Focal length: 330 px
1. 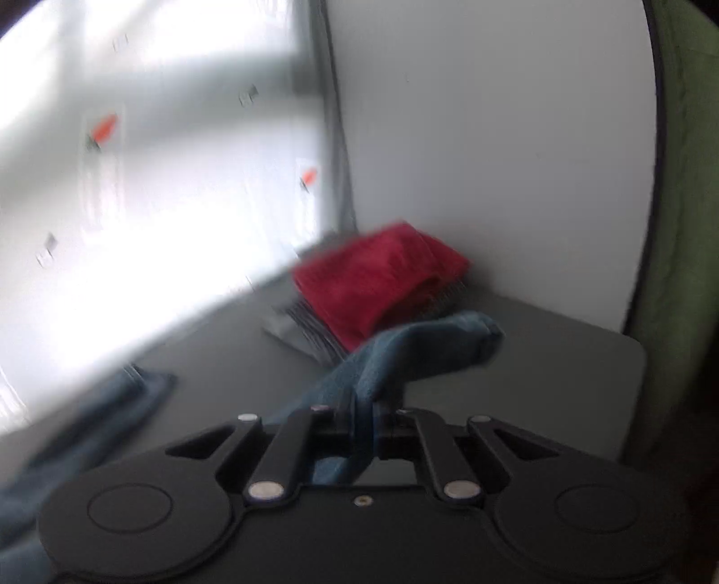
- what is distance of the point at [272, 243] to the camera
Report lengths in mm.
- 742 millimeters
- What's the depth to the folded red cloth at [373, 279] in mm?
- 483 millimeters
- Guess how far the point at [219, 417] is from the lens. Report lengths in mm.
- 415 millimeters
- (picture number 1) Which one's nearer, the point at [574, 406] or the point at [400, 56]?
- The point at [574, 406]
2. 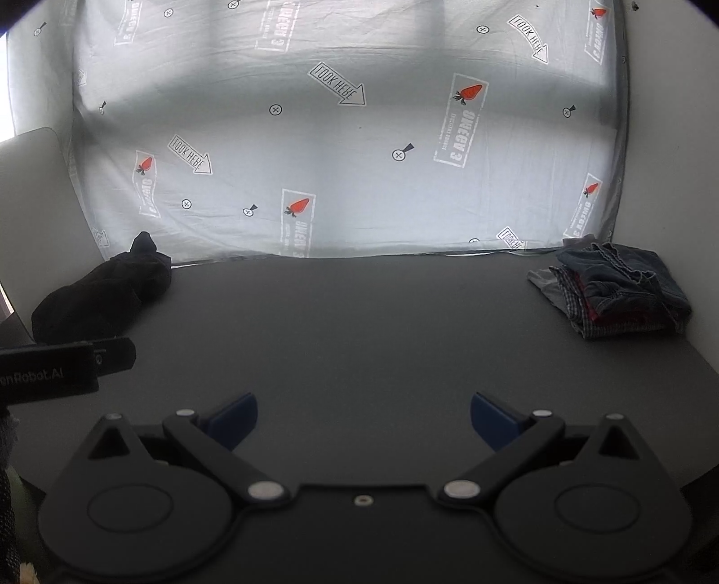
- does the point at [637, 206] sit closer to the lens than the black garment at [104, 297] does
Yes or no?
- No
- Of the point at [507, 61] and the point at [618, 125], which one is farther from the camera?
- The point at [618, 125]
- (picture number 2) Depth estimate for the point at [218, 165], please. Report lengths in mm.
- 702 millimeters
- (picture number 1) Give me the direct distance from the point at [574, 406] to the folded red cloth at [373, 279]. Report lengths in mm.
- 333 millimeters
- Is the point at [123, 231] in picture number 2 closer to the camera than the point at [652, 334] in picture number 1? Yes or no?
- No
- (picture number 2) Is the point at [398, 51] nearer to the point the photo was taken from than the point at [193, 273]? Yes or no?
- Yes
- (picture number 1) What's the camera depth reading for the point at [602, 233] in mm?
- 429 millimeters
